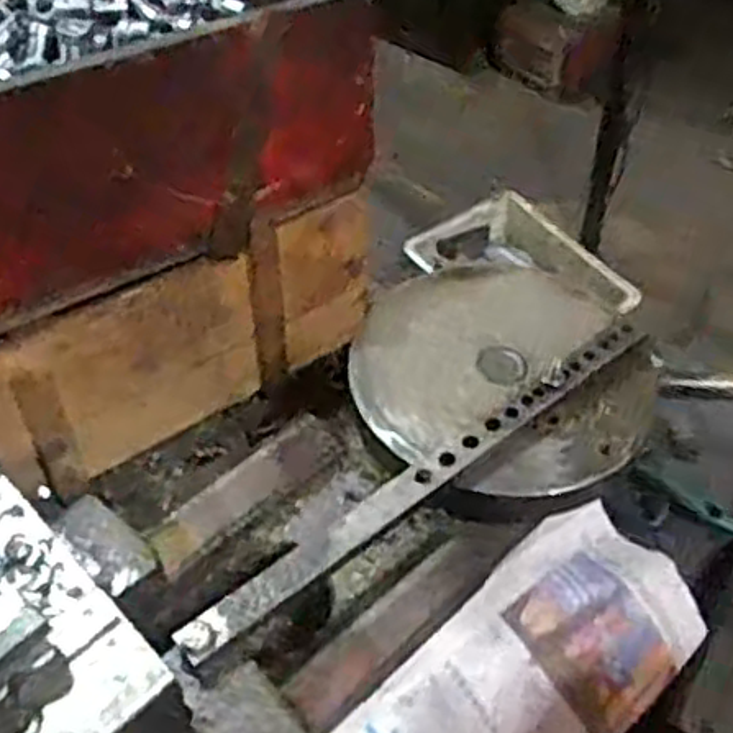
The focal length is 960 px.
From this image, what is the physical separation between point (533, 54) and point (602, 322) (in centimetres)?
187.4

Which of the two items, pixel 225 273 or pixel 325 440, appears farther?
pixel 225 273

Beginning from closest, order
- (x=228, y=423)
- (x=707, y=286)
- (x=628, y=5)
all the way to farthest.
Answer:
1. (x=228, y=423)
2. (x=707, y=286)
3. (x=628, y=5)

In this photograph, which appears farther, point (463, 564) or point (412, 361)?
point (412, 361)

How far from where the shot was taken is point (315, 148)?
0.632 metres

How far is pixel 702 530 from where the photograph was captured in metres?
0.679

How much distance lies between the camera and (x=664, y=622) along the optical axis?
0.629 m

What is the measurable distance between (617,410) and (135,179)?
323 millimetres

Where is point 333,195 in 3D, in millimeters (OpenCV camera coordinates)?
(-23, -122, 677)

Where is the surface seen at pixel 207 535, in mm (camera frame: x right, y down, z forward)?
(-90, 95, 565)

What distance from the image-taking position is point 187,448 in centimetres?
73.1

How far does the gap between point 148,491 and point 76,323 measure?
154 mm

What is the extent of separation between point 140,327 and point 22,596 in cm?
24.7

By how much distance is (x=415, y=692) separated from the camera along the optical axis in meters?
0.579

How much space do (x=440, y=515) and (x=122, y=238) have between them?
25.9cm

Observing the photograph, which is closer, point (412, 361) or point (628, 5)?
point (412, 361)

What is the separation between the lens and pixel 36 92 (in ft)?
1.663

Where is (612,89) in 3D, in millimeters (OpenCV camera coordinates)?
(629, -709, 2383)

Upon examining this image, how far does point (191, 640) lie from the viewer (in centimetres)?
47.0

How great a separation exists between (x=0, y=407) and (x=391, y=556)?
26.6 cm

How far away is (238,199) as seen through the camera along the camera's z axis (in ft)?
2.067

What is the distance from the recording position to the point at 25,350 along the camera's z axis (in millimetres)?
611

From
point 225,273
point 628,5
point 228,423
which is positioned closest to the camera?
point 225,273
